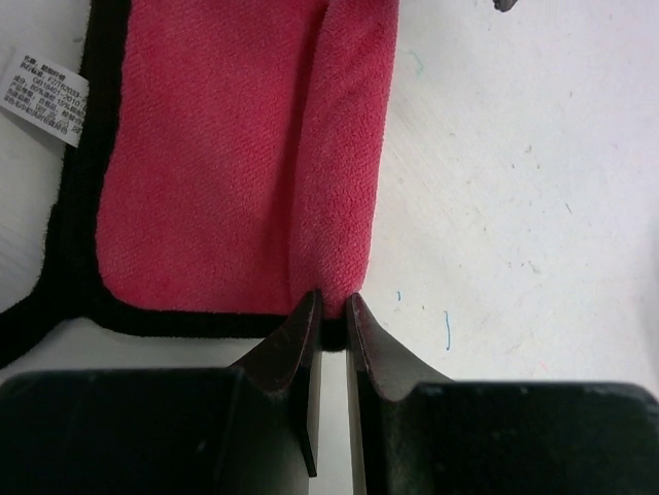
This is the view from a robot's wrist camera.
Question: What's the camera depth reading for the point at 172,62 in centimetres?
Answer: I'd estimate 14.3 centimetres.

Question: How far off is the point at 620,267 from whoever took this picture in centimetres?
Answer: Approximately 34.3 centimetres.

Question: What's the distance from my viewpoint to the point at 212,63 in centimetres?
Answer: Roughly 14.9 centimetres.

Question: Please tell me the depth of the point at 623,320 as seen from the camera. Report lengths in centimetres.
Answer: Maybe 35.1 centimetres.

Question: What is the true 3D distance from the point at 271,35 to the point at 437,80 in centimetres?
Answer: approx 10.6 centimetres

Question: Find the distance between the point at 172,62 and the point at 620,267. Report lengths in centimetres.
Answer: Straight line: 37.0 centimetres.

